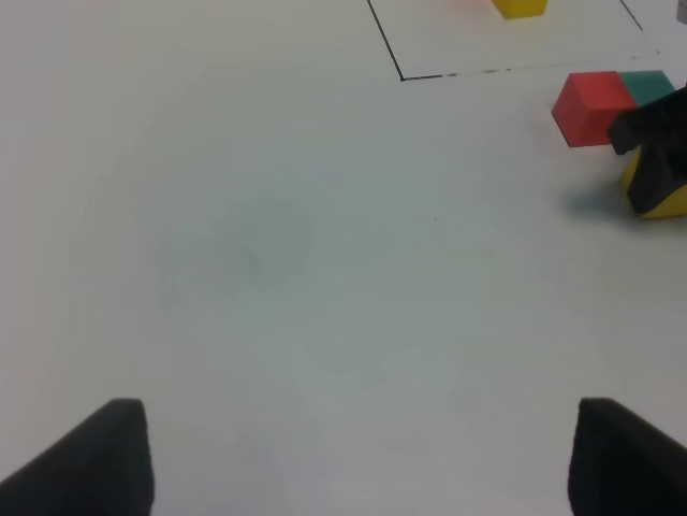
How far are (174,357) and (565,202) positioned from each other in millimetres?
275

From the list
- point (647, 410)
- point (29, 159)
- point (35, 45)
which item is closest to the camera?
point (647, 410)

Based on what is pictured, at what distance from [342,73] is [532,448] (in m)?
0.308

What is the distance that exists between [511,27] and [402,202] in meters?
0.221

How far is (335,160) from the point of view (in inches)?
17.98

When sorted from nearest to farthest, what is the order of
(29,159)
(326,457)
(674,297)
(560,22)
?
(326,457) < (674,297) < (29,159) < (560,22)

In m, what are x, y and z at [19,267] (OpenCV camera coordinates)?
(-0.191, 0.007, 0.390)

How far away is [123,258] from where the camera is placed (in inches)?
15.69

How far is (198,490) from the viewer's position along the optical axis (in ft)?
1.057

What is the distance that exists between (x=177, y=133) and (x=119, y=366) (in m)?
0.178

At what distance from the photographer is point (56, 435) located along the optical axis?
0.334 meters

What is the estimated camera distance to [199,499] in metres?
0.320

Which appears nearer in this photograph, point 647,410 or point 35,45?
point 647,410

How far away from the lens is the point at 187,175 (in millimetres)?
439

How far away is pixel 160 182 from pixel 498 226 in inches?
8.90

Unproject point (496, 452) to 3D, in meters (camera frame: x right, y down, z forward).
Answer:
(0.081, 0.103, 0.344)

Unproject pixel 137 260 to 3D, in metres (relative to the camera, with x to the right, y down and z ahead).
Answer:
(-0.124, 0.004, 0.398)

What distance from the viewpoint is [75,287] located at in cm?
38.5

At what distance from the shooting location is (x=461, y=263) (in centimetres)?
41.3

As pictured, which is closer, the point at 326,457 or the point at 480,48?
the point at 326,457

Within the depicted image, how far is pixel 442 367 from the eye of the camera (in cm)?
37.1

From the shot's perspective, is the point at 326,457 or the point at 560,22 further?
the point at 560,22

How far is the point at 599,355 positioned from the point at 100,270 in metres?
0.298
